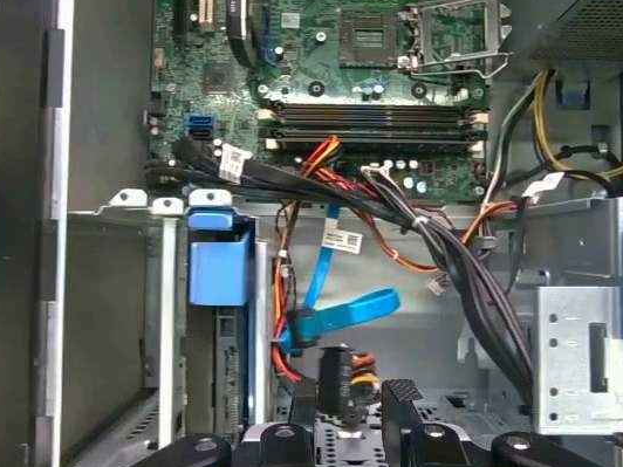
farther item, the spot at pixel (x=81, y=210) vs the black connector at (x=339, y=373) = The spot at pixel (x=81, y=210).
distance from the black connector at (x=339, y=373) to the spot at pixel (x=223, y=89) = 23.7 centimetres.
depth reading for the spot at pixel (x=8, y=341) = 17.6 centimetres.
